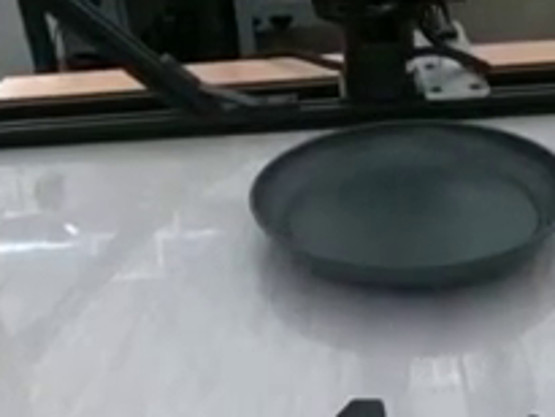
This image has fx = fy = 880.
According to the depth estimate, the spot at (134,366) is 0.423 m from the camera.
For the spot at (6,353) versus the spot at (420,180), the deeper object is the spot at (420,180).
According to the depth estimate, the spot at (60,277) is 0.504 m from the camera.
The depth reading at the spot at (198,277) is 0.490 m.
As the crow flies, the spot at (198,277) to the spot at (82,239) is 0.091 m.
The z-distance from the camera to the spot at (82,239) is 0.539 m.
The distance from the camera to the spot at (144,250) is 0.523 m.
